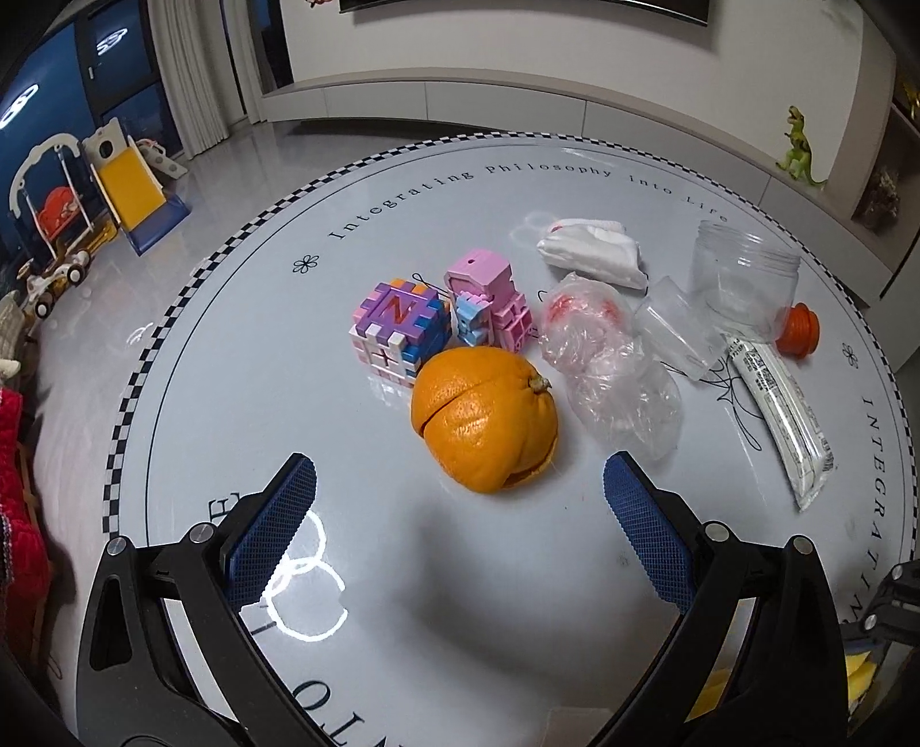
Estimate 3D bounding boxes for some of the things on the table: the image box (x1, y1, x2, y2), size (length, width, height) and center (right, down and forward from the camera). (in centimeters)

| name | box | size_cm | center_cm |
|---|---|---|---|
| orange fruit | [411, 346, 558, 494] | [5.7, 5.1, 4.6] | [1.1, 2.3, 15.1] |
| crumpled clear plastic bag | [540, 273, 683, 460] | [9.5, 5.3, 4.3] | [7.2, 0.2, 16.5] |

